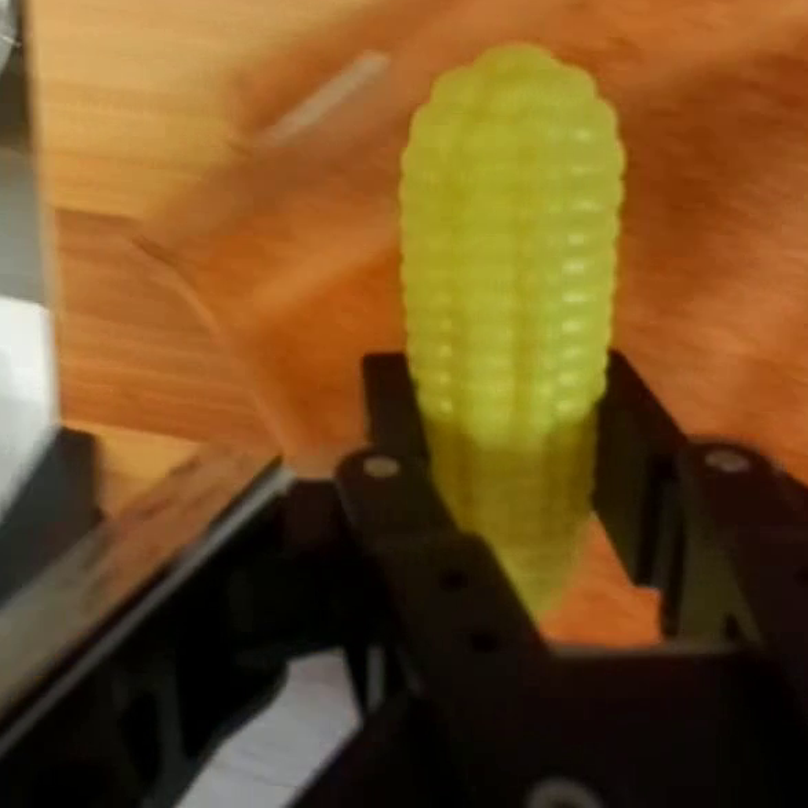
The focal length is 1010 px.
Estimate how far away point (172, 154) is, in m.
0.236
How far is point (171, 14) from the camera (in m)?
0.222
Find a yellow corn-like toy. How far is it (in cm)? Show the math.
Location: (515, 152)
Edges: (406, 317), (610, 333)
Apparent size = √((610 - 406)² + (333 - 317)²) = 205 px
True size ≈ 2.8 cm
Depth = focal length · true size / apparent size = 1010 · 2.8 / 205 = 13.8 cm
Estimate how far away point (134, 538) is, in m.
0.113
